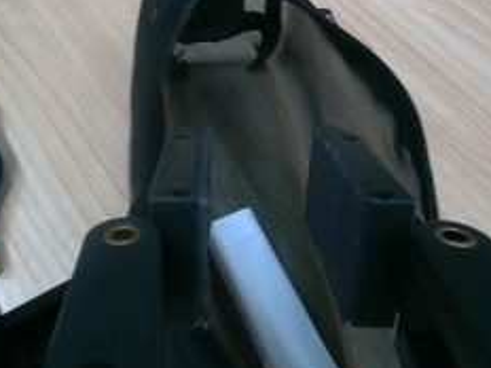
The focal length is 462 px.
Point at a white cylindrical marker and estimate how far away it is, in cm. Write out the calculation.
Location: (276, 305)
Edges: (248, 329), (300, 300)
Size in the image = sqrt((300 - 248)**2 + (329 - 300)**2) = 60 px
Actual size ~ 2.1 cm
Distance from the camera = focal length * actual size / size in the image = 462 * 2.1 / 60 = 16.2 cm
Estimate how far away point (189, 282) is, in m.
0.08
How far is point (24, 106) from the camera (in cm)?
22.5
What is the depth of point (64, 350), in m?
0.05
